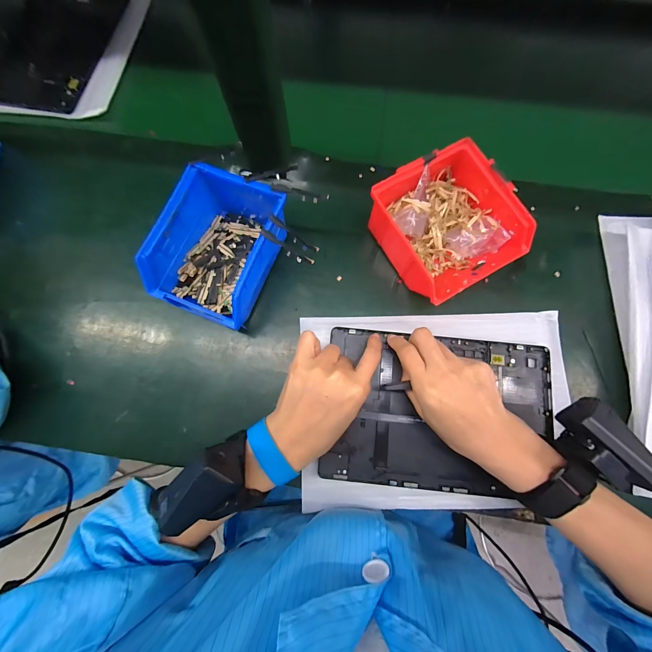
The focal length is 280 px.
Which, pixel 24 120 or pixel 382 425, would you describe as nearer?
pixel 382 425

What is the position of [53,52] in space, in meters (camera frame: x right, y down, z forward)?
(-0.399, -0.401, 0.409)

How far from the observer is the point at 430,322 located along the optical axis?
0.309 metres

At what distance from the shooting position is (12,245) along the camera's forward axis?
0.351 m

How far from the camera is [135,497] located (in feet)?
0.779

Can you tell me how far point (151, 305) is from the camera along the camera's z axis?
0.328m

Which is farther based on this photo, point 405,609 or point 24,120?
point 24,120

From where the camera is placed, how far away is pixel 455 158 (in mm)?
300

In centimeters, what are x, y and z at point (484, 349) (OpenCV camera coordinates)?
(17.4, 2.6, 30.4)

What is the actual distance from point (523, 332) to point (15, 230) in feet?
2.066

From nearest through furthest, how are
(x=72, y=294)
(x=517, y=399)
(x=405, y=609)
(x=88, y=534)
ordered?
(x=405, y=609) < (x=88, y=534) < (x=517, y=399) < (x=72, y=294)

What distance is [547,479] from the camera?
22.4cm

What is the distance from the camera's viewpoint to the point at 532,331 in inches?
12.11

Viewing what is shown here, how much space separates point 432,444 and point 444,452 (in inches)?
0.54

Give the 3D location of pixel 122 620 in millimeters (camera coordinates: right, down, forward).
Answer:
(-125, 181, 171)

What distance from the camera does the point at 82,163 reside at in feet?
1.177

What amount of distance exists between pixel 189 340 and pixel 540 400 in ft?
1.271

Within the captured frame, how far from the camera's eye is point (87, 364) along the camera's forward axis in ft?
1.038

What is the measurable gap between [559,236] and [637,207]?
0.365 feet

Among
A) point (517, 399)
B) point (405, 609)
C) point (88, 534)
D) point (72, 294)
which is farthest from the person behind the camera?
point (72, 294)

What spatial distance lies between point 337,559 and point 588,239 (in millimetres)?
434

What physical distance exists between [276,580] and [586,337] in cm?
38.1

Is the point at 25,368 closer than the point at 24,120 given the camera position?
Yes
